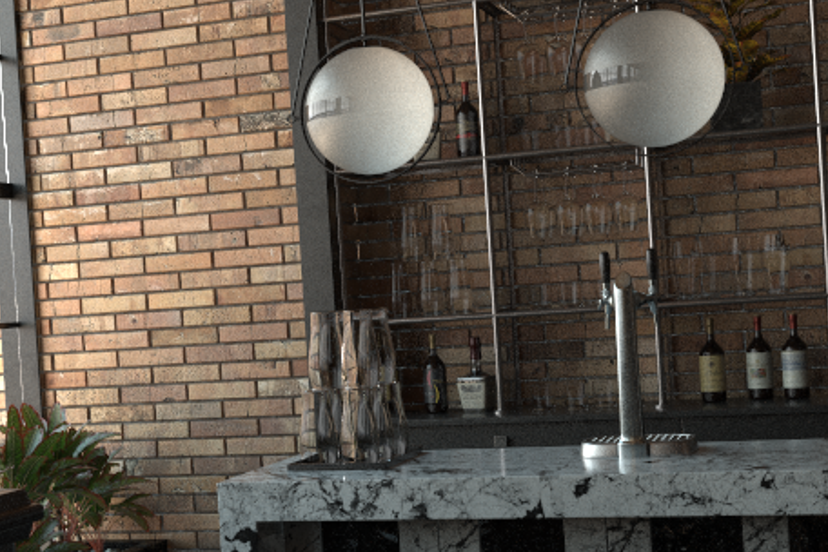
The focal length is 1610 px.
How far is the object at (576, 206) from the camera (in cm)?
593.5
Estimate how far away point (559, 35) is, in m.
5.727
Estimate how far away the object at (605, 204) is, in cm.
589.8
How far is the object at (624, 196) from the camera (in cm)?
570.6
